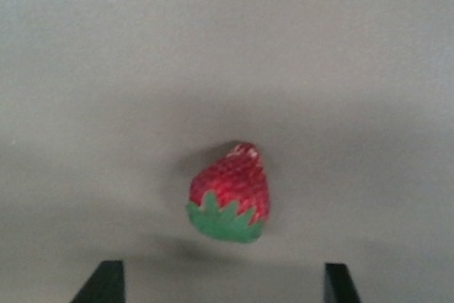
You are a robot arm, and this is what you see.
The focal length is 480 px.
Operator: Q: fingertip offset to the strawberry in gripper frame?
Robot: I'd say 0.0 in right, 1.2 in up and 0.2 in forward.
